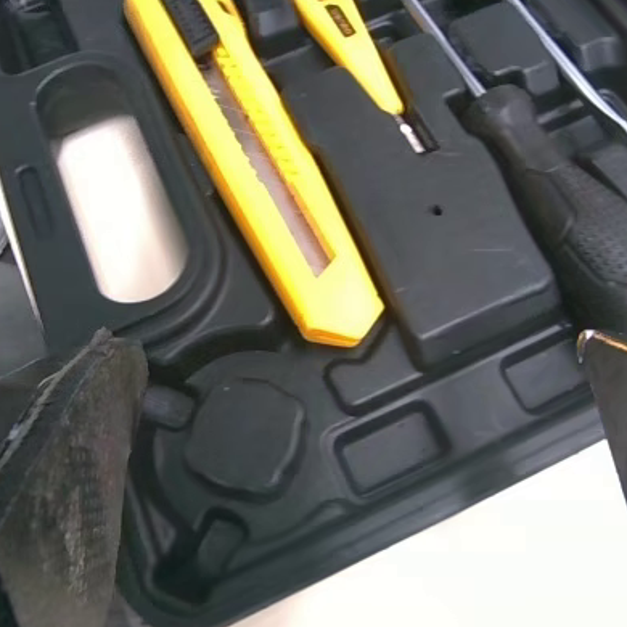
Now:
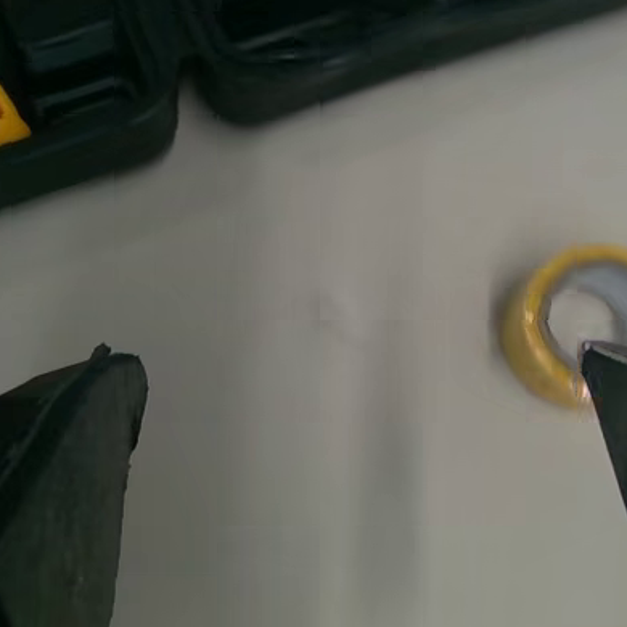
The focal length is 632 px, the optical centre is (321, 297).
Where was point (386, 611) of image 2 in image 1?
out of view
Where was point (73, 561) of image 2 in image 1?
on the gripper
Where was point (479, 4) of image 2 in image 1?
out of view
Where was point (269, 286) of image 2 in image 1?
out of view
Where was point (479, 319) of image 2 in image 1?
out of view
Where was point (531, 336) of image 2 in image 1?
out of view
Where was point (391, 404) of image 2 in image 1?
out of view
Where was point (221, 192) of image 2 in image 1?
out of view
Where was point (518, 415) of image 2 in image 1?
out of view
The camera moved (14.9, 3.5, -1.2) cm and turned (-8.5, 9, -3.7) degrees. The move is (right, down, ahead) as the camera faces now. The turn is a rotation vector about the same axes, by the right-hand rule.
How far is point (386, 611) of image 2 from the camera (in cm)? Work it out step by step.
Same point in image 1: out of view, so can't triangulate
Depth by eye ≈ 16.1 cm
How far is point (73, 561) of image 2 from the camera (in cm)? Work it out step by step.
Same point in image 1: it moves with the camera, so can't triangulate
Depth by eye ≈ 6.7 cm
